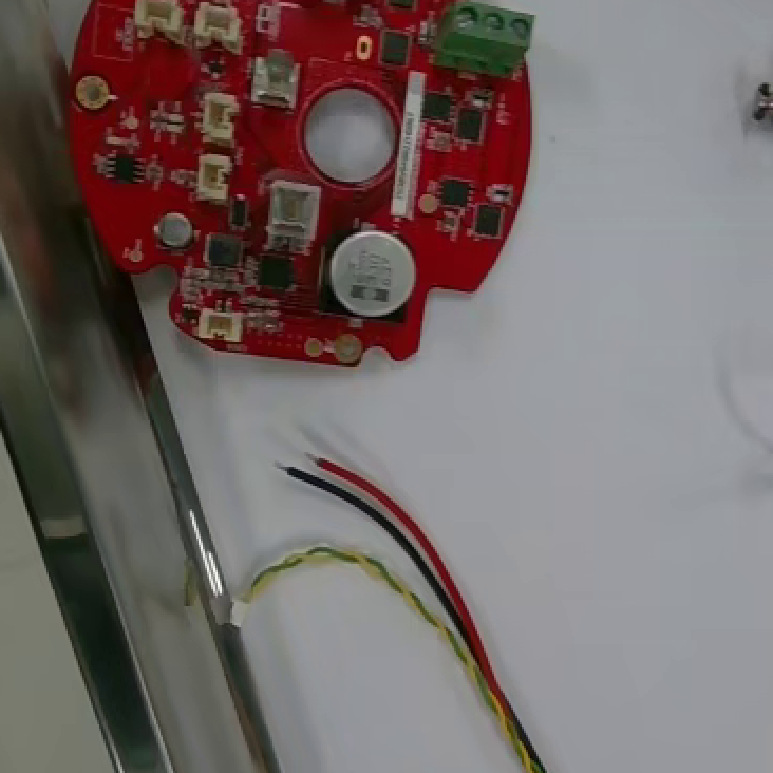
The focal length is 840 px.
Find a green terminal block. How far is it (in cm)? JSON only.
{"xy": [476, 39], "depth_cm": 15.3}
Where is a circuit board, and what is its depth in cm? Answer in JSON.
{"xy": [191, 104], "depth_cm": 16.0}
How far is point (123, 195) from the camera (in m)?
0.16
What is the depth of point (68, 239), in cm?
16.3
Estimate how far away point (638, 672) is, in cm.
18.8
